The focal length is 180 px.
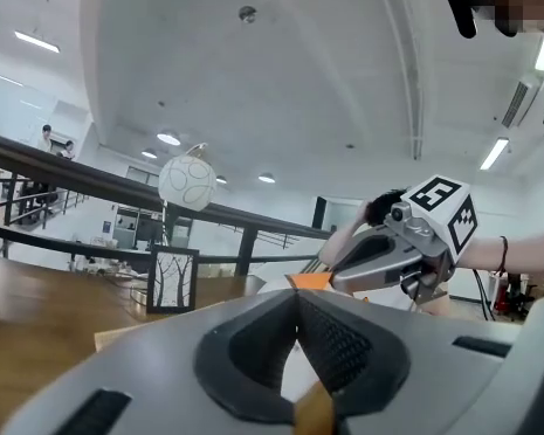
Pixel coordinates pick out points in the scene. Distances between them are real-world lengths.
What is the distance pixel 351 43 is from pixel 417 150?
2875mm

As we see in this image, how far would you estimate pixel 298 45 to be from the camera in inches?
72.90

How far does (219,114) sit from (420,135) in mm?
4546

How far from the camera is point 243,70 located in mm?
2537

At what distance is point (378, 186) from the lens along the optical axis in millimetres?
4216

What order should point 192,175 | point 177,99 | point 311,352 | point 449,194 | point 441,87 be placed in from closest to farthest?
1. point 311,352
2. point 449,194
3. point 192,175
4. point 441,87
5. point 177,99

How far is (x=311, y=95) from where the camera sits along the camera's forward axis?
2785 millimetres

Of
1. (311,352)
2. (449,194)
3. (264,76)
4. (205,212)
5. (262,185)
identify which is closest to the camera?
(311,352)

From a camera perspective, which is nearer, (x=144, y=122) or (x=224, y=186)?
(x=144, y=122)

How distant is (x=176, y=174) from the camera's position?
1.106 ft

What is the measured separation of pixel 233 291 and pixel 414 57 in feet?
10.06

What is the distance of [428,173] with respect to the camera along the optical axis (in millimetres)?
3337

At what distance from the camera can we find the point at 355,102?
8.578ft

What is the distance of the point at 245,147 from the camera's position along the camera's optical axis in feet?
17.27

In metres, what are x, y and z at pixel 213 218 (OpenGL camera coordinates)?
(-0.238, -0.004, -0.715)

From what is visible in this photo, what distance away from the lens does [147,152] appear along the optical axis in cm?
508.3

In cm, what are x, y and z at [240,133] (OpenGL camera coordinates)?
(-92.4, 231.4, -462.5)

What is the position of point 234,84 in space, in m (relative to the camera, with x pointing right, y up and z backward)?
(-0.799, 2.552, -2.909)

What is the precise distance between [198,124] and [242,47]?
9.265ft

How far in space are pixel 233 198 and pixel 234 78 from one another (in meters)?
4.67

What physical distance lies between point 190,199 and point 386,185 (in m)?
4.98

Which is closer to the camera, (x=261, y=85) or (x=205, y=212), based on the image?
(x=205, y=212)
